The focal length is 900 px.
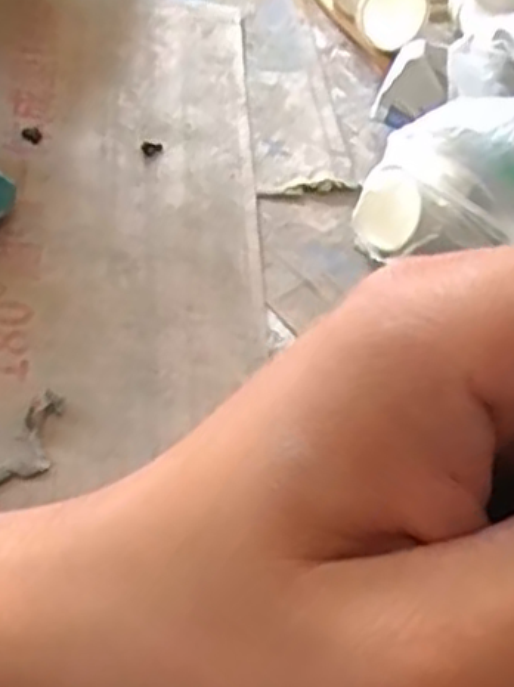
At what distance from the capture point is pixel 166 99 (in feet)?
4.905

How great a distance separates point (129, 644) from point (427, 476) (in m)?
0.053

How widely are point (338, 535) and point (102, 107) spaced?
1419 mm

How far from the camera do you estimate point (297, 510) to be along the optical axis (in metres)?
0.120

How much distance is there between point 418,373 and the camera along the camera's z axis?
0.119m

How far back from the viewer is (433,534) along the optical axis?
0.123m

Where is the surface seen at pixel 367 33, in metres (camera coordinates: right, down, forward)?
(0.178, -0.511, 1.603)

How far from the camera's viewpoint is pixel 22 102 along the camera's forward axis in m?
1.401

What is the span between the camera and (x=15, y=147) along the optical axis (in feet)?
4.373

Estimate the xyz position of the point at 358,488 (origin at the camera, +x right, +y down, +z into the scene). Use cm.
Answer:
(1.3, 2.0, 12.1)

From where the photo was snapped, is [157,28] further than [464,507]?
Yes

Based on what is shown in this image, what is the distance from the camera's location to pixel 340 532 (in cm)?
12.0

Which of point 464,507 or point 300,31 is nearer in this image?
point 464,507

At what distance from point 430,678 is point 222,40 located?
5.175 ft

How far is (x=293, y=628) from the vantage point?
11.7 centimetres

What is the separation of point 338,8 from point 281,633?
166.4 cm

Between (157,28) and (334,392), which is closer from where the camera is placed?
(334,392)

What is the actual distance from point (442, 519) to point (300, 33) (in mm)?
1635

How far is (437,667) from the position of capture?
109mm

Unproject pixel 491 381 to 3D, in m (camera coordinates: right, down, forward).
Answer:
(0.030, 0.005, 0.119)

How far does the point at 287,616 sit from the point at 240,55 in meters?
1.555
